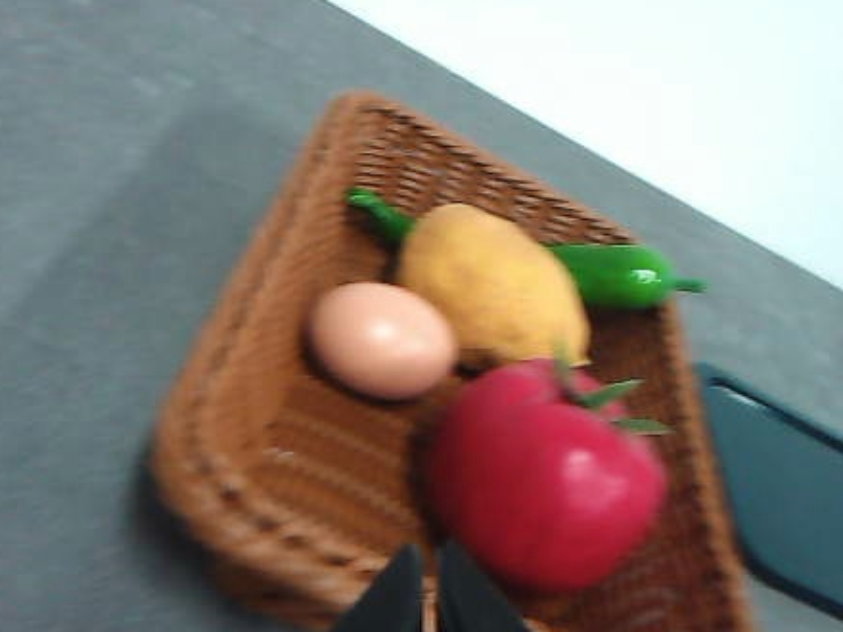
Operator: From this photo, how wide is the pale pinkish fruit at pixel [380, 338]? [inches]
Robot: 2.4 inches
Operator: I'd like to know the distance between the tomato at pixel [545, 481] and the green pepper at pixel [617, 270]. [inches]
Robot: 7.1 inches
Operator: Tell me how far into the scene the orange-yellow fruit at pixel [497, 280] sits, measured from the camera. [inches]
Robot: 14.1 inches
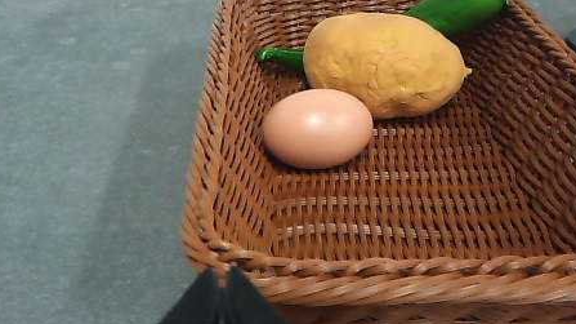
Operator: I'd like to know the distance between the wicker basket at pixel [369, 287] and the pale pinkish fruit at pixel [316, 128]. [inches]
Robot: 5.0 inches
Operator: Tell me how far into the scene the orange round fruit at pixel [388, 65] sits, measured from the camera. [inches]
Robot: 12.8 inches
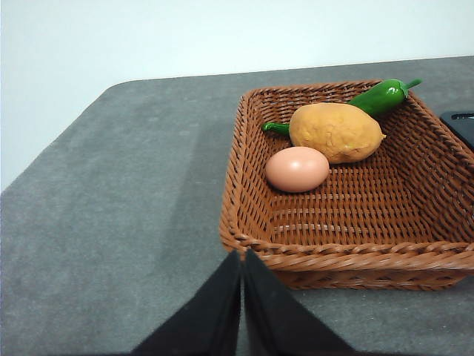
Operator: I'd like to know the distance between the pale pink egg-shaped fruit at pixel [298, 167] and the wicker basket at pixel [252, 223]. [inches]
Robot: 3.1 inches
Operator: Tell me how far into the scene the orange-yellow fruit at pixel [337, 133] sits, measured from the camera. [inches]
Robot: 12.8 inches
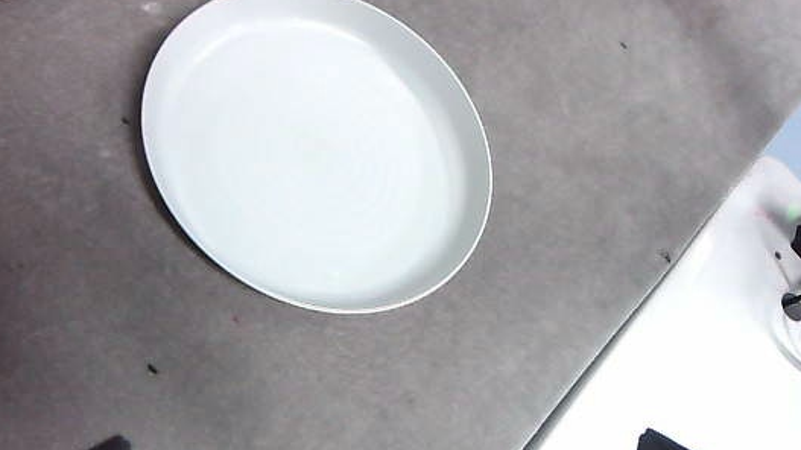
Operator: Tell me how far into the scene the plate sits, measured from the camera. [inches]
Robot: 15.7 inches
